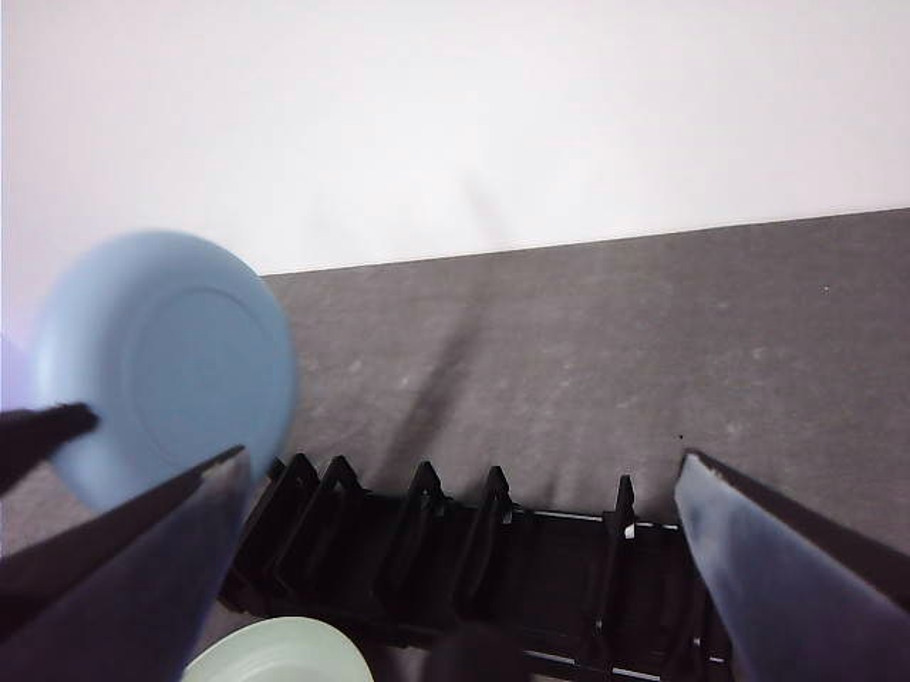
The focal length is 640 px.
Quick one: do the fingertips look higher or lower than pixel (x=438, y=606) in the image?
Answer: higher
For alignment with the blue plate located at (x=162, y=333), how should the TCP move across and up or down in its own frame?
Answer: 6.1 in to the left / 1.8 in down
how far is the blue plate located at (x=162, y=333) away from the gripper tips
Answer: 10.0 in
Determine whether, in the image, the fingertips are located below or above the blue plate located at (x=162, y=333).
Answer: below
